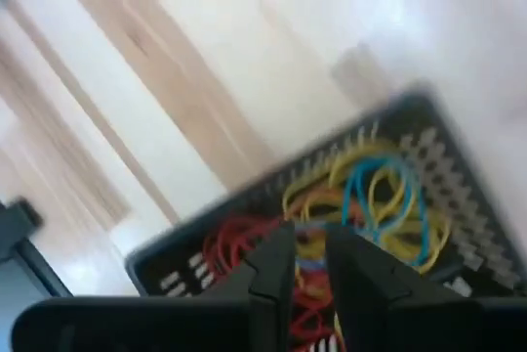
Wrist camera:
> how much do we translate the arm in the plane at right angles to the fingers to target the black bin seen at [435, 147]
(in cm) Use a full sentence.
Pointing the fingers straight at the black bin seen at [435, 147] calls for a shift of 5.4 centimeters right and 2.2 centimeters up.
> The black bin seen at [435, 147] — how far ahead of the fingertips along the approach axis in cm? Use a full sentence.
For the fingertips to be even with the black bin seen at [435, 147], the arm must advance 3.2 centimeters.
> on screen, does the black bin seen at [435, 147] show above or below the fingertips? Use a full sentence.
In the image, the black bin seen at [435, 147] is above the fingertips.
